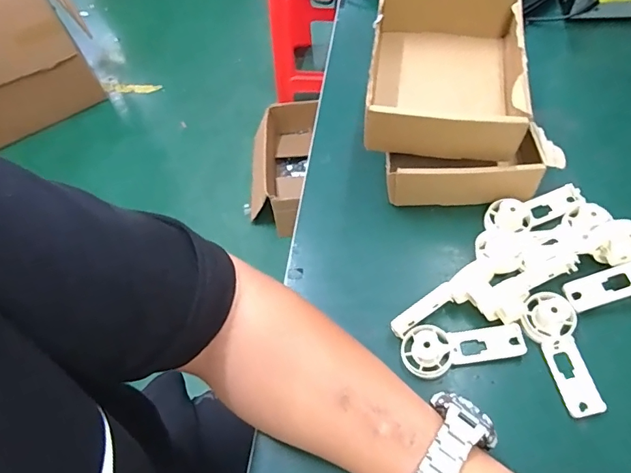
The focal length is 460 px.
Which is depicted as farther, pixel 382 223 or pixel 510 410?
pixel 382 223

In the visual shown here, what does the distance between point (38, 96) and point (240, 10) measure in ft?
2.815

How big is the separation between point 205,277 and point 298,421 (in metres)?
0.114

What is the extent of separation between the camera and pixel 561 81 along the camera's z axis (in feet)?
1.668

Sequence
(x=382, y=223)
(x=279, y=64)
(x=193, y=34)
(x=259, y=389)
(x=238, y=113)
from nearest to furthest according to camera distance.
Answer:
(x=259, y=389), (x=382, y=223), (x=279, y=64), (x=238, y=113), (x=193, y=34)

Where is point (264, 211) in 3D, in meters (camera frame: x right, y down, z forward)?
(-0.135, -0.067, 1.250)

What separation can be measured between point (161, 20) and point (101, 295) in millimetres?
1970

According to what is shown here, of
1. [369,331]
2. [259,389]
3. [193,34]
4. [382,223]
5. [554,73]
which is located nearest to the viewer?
[259,389]

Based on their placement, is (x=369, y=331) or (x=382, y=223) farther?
(x=382, y=223)

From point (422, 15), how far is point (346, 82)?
11.5cm

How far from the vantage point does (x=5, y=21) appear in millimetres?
1334

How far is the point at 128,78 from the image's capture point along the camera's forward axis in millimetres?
1729

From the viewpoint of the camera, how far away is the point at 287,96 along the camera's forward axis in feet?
4.757

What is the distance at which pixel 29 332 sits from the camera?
0.691 feet

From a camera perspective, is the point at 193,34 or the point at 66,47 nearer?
the point at 66,47

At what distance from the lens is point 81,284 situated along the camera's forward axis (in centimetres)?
23.5

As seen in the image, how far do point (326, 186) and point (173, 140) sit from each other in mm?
1181

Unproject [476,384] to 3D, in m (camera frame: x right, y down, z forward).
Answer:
(0.125, 0.115, 0.343)

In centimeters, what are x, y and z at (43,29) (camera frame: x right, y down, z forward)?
(-78.4, -59.8, 138.6)

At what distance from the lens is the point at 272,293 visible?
344mm

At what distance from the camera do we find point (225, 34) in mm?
1827

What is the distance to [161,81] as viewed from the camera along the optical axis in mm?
1664

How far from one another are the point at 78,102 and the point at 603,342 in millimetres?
1674
